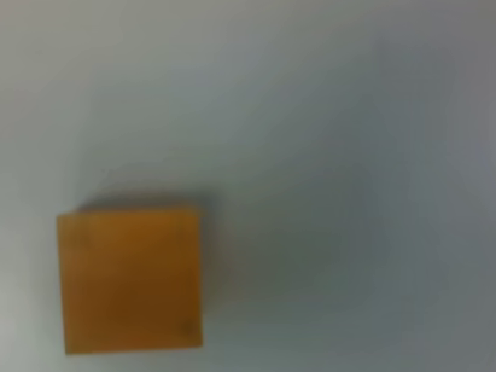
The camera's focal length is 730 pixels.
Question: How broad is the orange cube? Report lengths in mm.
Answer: 38 mm.

